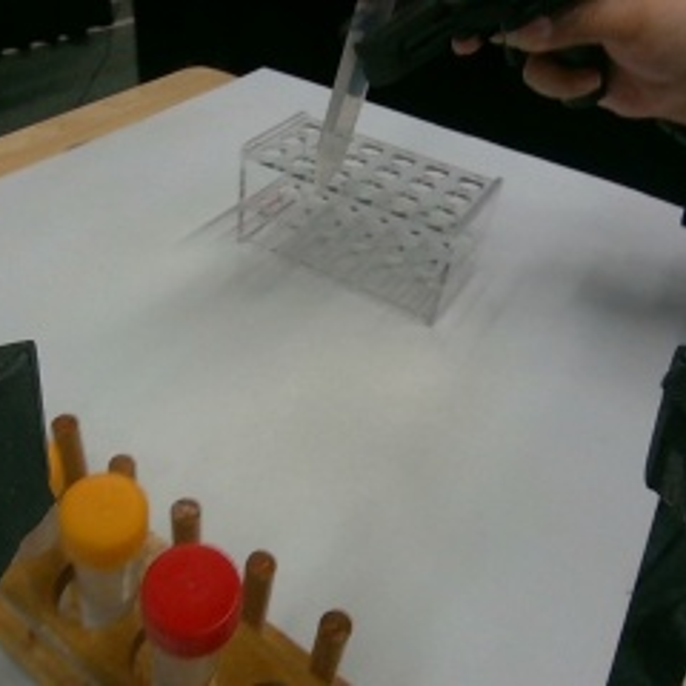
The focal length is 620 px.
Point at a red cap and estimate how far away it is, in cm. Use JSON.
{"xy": [190, 584], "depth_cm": 12.6}
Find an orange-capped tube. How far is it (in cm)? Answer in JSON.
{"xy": [101, 507], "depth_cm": 14.6}
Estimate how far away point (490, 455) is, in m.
0.325
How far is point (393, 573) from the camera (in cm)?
27.3
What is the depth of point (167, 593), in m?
0.125
